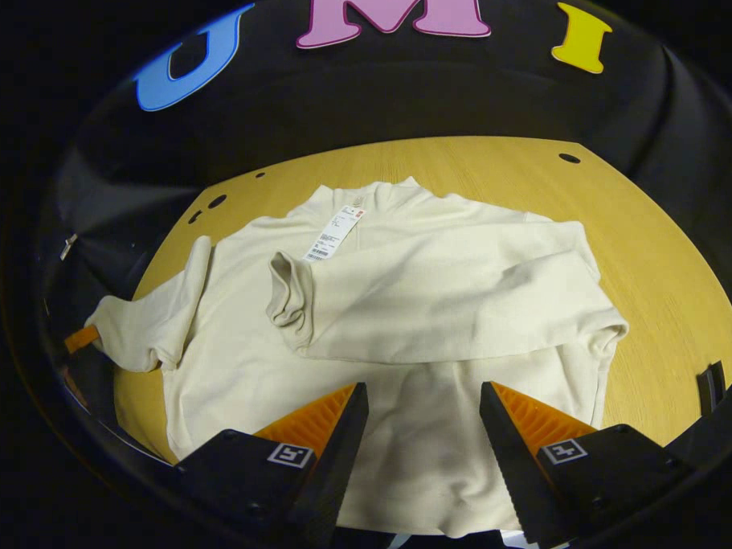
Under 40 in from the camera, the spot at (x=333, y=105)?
yes
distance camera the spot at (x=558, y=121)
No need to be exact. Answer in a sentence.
It's about 16 in away.
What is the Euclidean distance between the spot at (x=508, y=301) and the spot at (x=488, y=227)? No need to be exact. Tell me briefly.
Around 5 in.
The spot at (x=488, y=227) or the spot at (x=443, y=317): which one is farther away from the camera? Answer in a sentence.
The spot at (x=488, y=227) is further away.
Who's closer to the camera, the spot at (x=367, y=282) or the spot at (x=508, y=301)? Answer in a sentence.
It's the spot at (x=508, y=301).
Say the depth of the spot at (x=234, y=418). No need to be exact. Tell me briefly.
About 8 in.
